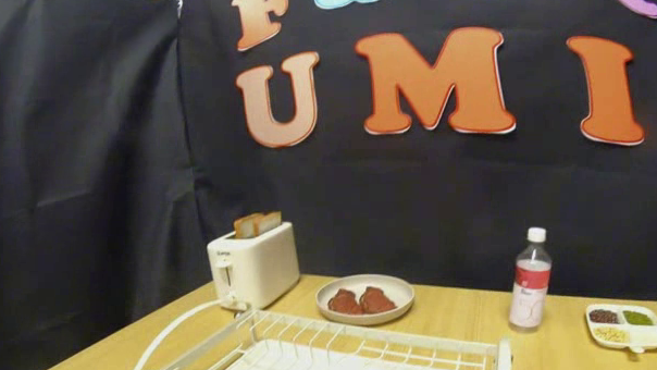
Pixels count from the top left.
Prompt: Which of the spot at pixel (129, 369) and the spot at pixel (447, 233) is at the greater distance from the camera?
Response: the spot at pixel (447, 233)

Prompt: Estimate how far from the lens the spot at pixel (186, 365) is. A rough figure will do.
Response: 38 cm

Prompt: I'd like the distance from the camera to the spot at pixel (240, 133). A rough figure will do.
Response: 102 cm

Prompt: How far away from the viewer does the spot at pixel (543, 332) sit? A rough figure will do.
Response: 45 cm

Prompt: Not the pixel distance, the real one: how far is the spot at pixel (240, 133) from the spot at pixel (106, 308)? A rough figure will do.
Response: 72 cm

Prompt: distance the spot at pixel (186, 365) and the spot at pixel (336, 308)
A rough figure will do.
Response: 29 cm

